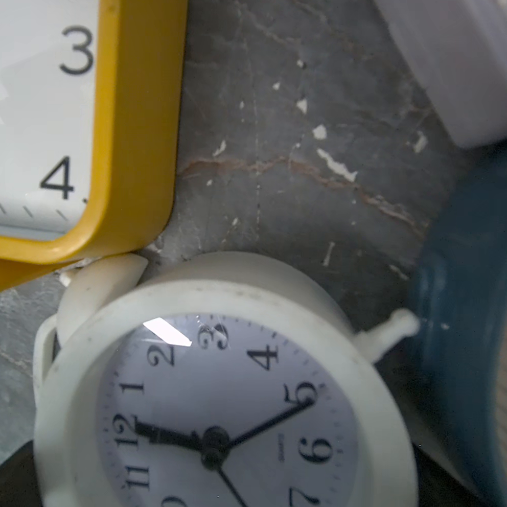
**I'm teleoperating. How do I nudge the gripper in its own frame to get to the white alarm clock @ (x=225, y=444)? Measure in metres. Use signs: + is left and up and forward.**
-0.001, 0.014, -0.007

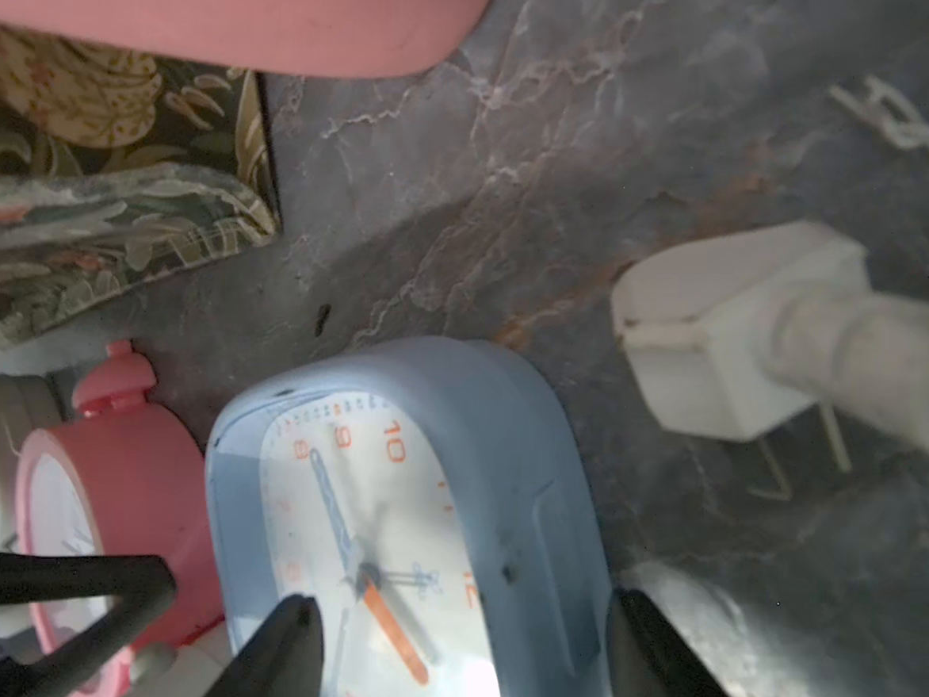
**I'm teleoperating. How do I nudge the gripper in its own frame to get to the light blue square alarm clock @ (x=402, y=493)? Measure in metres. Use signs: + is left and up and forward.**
0.013, 0.010, 0.019

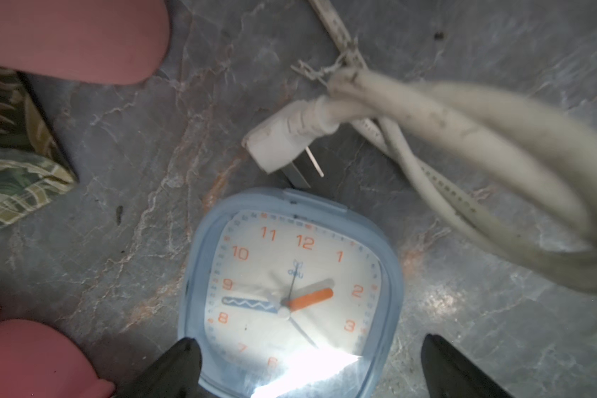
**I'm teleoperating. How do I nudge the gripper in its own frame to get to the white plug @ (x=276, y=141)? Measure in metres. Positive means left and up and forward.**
0.014, 0.070, 0.029

